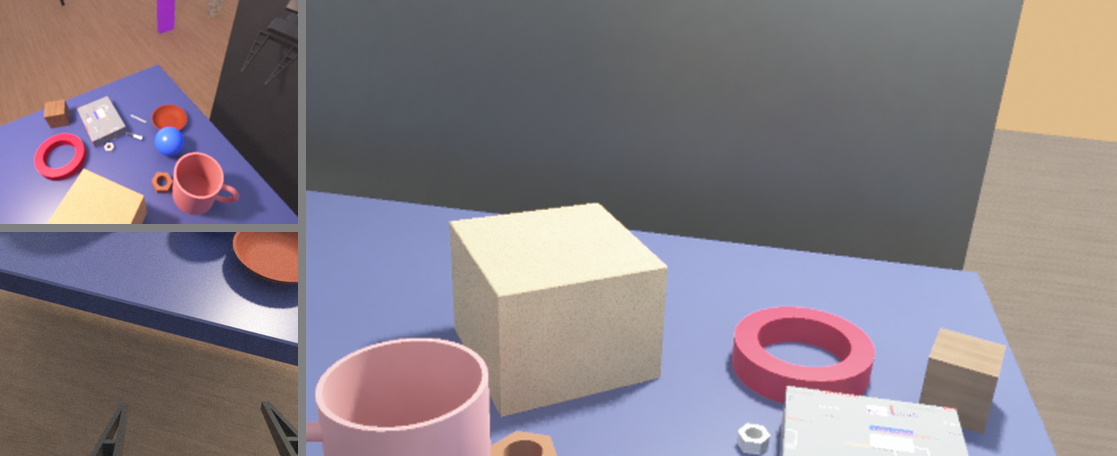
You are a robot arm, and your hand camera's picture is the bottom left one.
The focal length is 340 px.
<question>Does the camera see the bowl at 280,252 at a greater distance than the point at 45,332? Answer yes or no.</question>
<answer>No.</answer>
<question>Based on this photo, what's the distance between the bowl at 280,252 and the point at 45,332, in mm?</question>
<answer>1177</answer>
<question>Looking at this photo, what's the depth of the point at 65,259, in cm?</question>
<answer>34.0</answer>
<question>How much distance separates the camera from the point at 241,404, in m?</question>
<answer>1.209</answer>
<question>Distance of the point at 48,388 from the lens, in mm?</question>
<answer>1237</answer>
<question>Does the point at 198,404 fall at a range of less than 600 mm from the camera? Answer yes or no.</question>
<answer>No.</answer>
